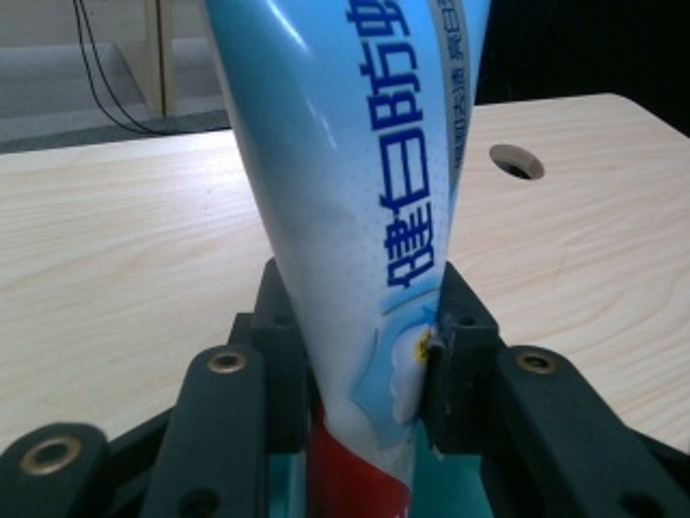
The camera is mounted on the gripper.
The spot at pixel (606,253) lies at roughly 0.355 m from the camera.
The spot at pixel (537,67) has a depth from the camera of 1.338 m.
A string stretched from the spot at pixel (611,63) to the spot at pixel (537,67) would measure 0.206 m.
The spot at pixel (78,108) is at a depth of 1.297 m.
